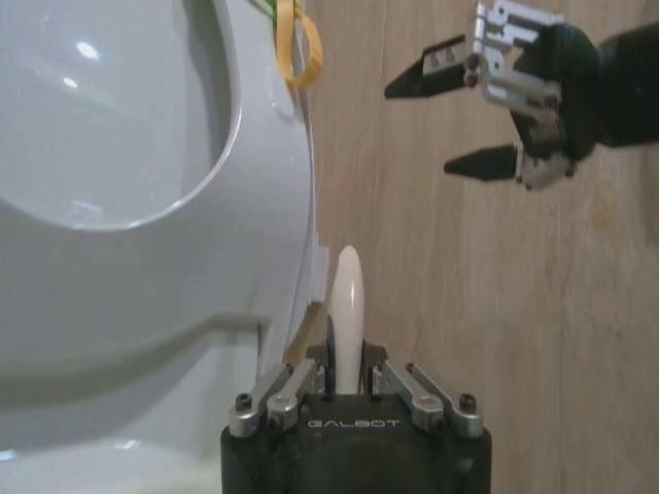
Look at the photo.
the surface at [455, 286] depth estimate (millimetres):
519
the surface at [435, 233] distance from viewpoint (millimetres):
555
range the surface at [484, 192] to the surface at [435, 233] (millimetres):
89
the surface at [21, 32] z-depth (millimetres):
231
distance camera to the surface at [157, 47] (millimetres):
300
the surface at [21, 32]–the surface at [366, 75] distance (millimetres):
579
